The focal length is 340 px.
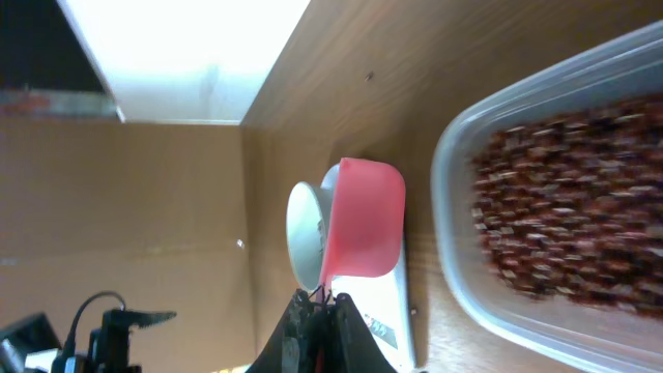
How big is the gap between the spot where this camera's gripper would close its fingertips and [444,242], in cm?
11.7

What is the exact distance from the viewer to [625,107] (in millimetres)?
136

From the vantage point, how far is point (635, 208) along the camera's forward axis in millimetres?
137

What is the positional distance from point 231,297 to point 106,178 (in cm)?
53.9

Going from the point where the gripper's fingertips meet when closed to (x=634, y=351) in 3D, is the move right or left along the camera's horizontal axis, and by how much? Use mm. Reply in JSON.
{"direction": "right", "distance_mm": 109}

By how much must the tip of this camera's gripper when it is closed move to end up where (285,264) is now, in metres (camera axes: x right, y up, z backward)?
(-0.095, -0.140, -0.652)

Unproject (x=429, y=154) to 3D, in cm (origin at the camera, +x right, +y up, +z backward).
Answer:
(9.3, 2.9, -31.1)

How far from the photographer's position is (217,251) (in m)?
1.11

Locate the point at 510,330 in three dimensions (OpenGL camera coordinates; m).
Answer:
(0.087, -0.069, -0.159)

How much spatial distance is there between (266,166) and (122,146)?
1.704 feet

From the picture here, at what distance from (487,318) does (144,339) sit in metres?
1.12

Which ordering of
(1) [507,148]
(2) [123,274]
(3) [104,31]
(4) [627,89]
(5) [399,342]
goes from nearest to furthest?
(4) [627,89]
(1) [507,148]
(5) [399,342]
(3) [104,31]
(2) [123,274]

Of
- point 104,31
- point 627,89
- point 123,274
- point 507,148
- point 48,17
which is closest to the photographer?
point 627,89

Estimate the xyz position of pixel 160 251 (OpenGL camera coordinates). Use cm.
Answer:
(-52.7, -20.5, -104.7)

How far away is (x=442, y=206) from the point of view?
193 mm

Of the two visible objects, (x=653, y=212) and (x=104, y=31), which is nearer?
(x=653, y=212)

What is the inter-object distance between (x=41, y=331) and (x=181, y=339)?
67.4 cm

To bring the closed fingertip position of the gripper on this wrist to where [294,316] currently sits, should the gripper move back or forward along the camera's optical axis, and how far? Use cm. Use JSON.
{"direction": "back", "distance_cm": 2.0}

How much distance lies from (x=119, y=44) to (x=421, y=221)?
66.5cm

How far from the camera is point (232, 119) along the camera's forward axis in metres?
1.14

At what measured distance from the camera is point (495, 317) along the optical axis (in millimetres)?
166

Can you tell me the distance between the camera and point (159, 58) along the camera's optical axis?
0.71 m

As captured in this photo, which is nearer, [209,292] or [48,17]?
[48,17]

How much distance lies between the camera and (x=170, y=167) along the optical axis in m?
1.09

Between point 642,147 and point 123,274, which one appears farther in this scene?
point 123,274

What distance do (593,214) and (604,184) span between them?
0.55 inches

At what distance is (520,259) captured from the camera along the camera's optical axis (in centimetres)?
17.4
